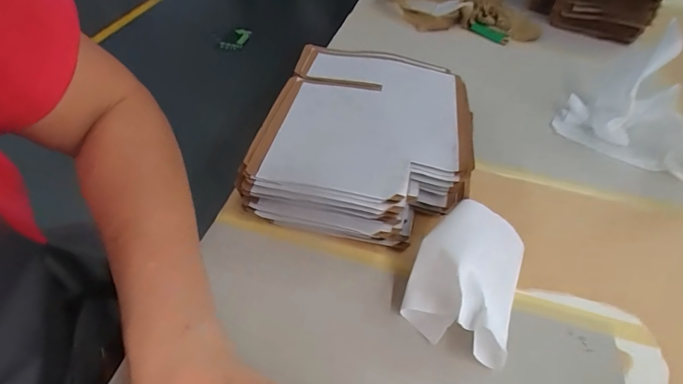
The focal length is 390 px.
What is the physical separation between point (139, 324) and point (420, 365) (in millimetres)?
203

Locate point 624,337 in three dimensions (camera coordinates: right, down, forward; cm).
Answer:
(23.6, 12.2, 31.8)

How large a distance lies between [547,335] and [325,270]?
19.5 centimetres

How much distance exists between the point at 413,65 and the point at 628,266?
13.07 inches

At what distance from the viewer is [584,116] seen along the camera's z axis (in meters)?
0.516

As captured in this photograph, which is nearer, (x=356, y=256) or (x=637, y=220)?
(x=356, y=256)

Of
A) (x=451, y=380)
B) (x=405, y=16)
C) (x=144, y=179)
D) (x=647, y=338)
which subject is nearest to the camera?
(x=144, y=179)

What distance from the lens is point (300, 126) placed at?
0.506m

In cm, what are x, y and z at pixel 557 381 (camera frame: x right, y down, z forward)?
(16.8, 14.8, 29.7)

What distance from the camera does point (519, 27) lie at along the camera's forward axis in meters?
0.693

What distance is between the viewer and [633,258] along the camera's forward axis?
0.416 meters

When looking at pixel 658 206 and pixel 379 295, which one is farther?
pixel 658 206

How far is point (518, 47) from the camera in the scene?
0.706 meters

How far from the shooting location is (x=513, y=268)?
1.064 ft

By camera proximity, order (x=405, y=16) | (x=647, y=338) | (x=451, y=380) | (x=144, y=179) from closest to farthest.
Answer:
(x=144, y=179) → (x=451, y=380) → (x=647, y=338) → (x=405, y=16)

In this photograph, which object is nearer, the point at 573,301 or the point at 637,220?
the point at 573,301

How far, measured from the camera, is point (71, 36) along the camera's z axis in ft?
0.809

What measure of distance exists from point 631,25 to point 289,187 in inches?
28.68

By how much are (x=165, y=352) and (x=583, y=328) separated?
0.322 m

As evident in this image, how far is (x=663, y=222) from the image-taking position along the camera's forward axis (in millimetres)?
414

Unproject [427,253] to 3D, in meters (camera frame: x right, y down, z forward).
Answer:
(0.070, 0.050, 0.313)

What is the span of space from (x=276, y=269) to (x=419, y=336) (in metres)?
0.137

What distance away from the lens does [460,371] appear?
291mm
